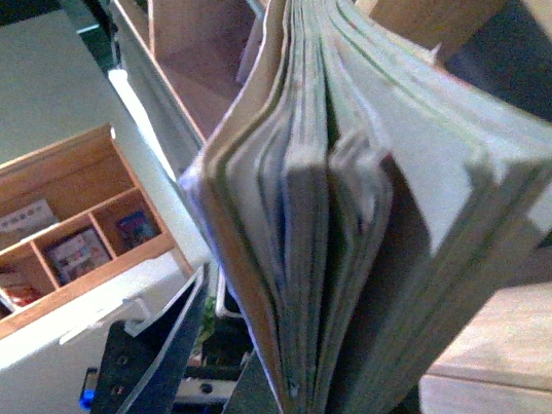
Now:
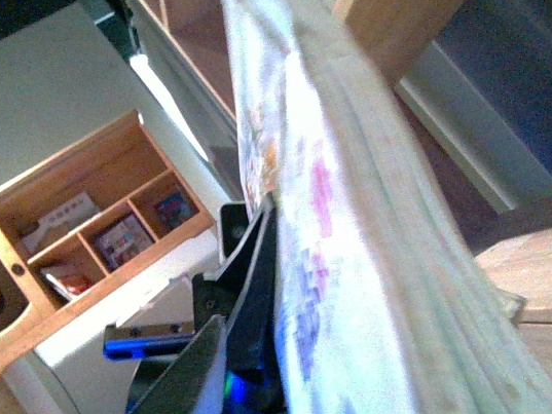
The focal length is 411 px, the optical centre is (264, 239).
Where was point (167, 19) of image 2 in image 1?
[154, 45]
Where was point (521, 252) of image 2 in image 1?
hidden
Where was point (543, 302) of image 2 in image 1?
[486, 363]
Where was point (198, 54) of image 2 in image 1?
[181, 84]
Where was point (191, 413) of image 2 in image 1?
on the gripper
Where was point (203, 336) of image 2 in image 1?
on the gripper
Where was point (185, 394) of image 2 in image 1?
on the gripper
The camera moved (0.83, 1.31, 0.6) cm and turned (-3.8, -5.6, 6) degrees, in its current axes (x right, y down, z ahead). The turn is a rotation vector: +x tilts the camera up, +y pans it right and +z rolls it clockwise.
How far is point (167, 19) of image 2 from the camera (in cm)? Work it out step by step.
In image 1: (154, 45)
Lens distortion: small
With the camera's turn undone = (154, 45) rotated by (3.8, 5.6, -6) degrees = (172, 26)
Disparity in y = 26 − 19 = 7 px, too small to triangulate
Estimated depth ≈ 74.7 cm
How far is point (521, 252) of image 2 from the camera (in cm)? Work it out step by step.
In image 1: hidden, so can't triangulate
Estimated depth ≈ 57.3 cm
